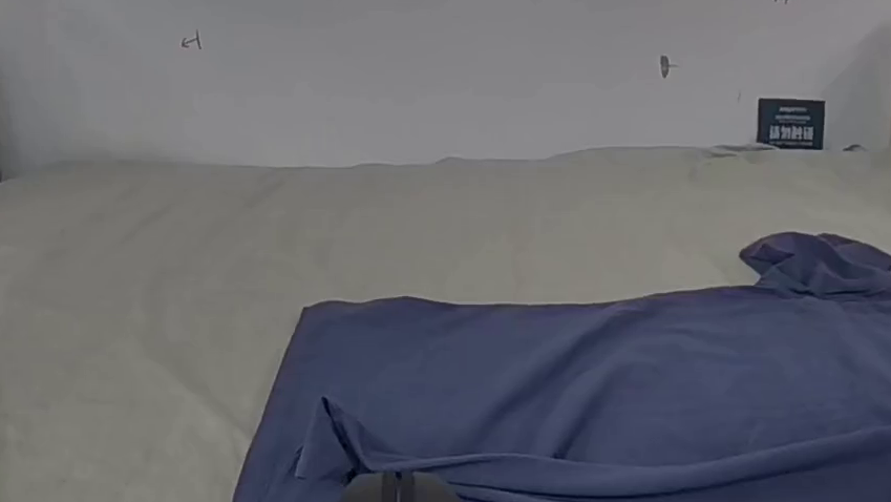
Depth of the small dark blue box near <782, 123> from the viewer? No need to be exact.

I'd say 43 inches.

